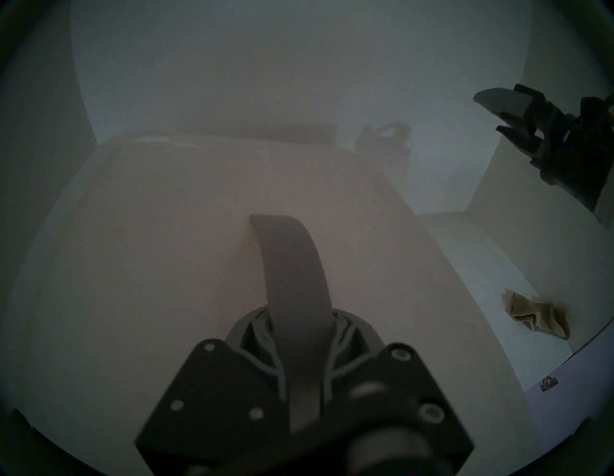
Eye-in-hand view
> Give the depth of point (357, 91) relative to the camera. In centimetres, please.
Point (357, 91) sits about 43.2 cm away.
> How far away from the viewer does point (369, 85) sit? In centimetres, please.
Around 42.6 cm.
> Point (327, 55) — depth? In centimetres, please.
It's 37.9 cm away.
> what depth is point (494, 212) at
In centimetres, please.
It's 61.1 cm away.
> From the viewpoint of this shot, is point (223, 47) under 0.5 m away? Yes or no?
yes
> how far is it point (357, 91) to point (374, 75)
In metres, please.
approx 0.043 m
